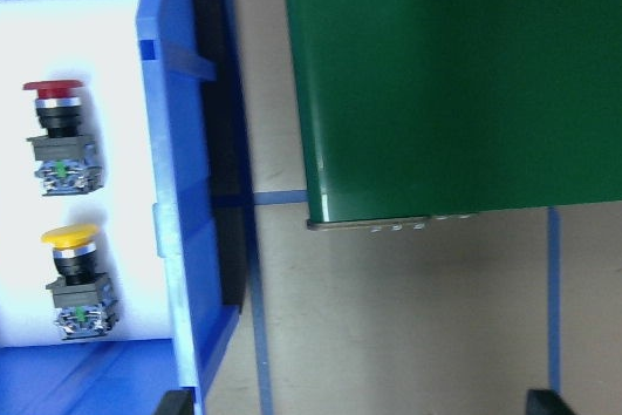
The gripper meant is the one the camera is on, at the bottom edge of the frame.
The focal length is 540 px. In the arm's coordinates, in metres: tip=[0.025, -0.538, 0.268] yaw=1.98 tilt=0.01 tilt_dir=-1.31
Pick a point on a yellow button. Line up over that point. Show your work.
Yellow button: at (76, 235)
Spot straight below the gripper: (345, 238)
Offset right in the picture ≈ -0.188 m
Offset up in the picture ≈ 0.016 m
Picture right, in the arm's axes = (cos(yaw), sin(yaw)) = (cos(1.98), sin(1.98)) = (-0.398, 0.917)
Picture up, in the arm's axes = (-sin(yaw), cos(yaw)) = (-0.917, -0.398)
Move = offset right · picture right + offset up · picture up = -0.188 · (-0.398, 0.917) + 0.016 · (-0.917, -0.398) = (0.060, -0.179) m
Goal = tip + move = (0.025, -0.538) + (0.060, -0.179) = (0.085, -0.717) m
Distance to move = √(0.060² + (-0.179)²) = 0.189 m
Already lined up (within 0.02 m)? 0.189 ≥ 0.02, so no
